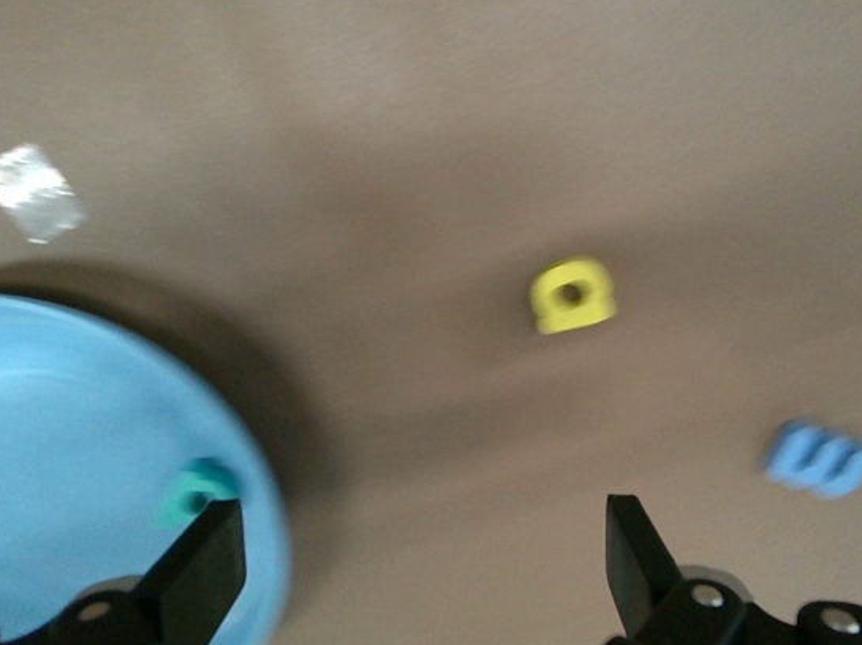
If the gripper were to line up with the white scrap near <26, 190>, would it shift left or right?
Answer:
Left
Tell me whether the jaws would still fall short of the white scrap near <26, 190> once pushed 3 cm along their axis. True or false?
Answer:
True
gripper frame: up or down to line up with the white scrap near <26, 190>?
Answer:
Up
